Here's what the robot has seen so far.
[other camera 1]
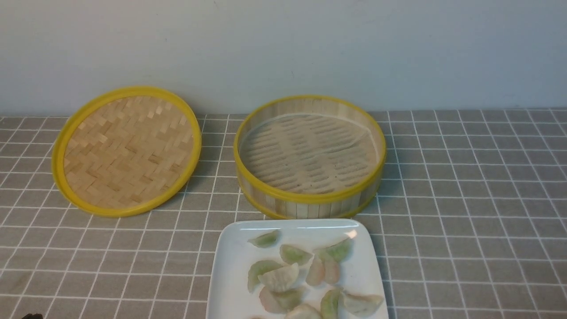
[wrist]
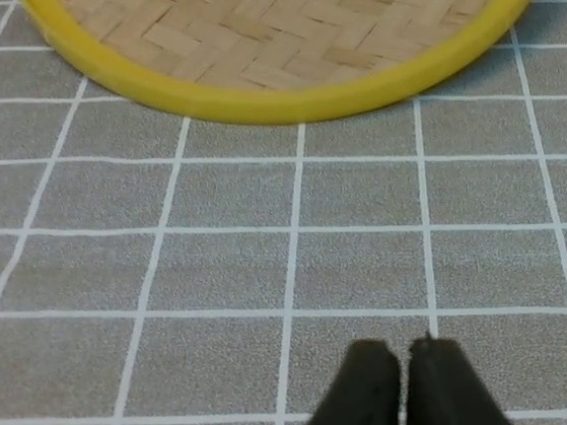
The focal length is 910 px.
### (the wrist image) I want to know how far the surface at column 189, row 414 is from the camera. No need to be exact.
28 centimetres.

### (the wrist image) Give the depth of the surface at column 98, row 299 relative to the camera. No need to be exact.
31 centimetres.

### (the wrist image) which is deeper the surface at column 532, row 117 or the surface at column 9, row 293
The surface at column 532, row 117.

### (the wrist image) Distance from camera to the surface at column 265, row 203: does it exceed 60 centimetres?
Nope.

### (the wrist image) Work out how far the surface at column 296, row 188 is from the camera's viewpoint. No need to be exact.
35 centimetres.

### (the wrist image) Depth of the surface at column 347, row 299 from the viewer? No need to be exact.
30 centimetres.

